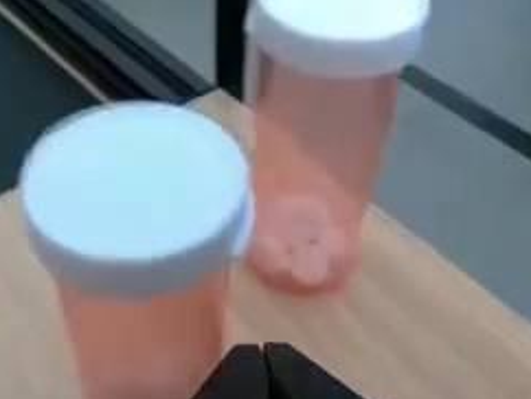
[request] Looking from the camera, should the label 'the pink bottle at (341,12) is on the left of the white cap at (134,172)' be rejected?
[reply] Yes
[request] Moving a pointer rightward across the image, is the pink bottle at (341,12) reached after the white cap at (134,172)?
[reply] Yes
